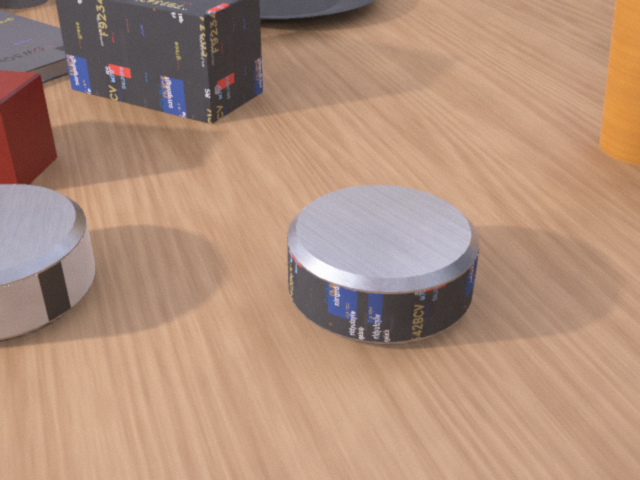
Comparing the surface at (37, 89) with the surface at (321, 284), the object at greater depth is the surface at (37, 89).
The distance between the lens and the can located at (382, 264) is 317 mm.
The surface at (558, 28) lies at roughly 686 mm from the camera.
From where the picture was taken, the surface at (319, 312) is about 327 mm away.
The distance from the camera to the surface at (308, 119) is 522 mm.
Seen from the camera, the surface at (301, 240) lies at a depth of 332 mm.
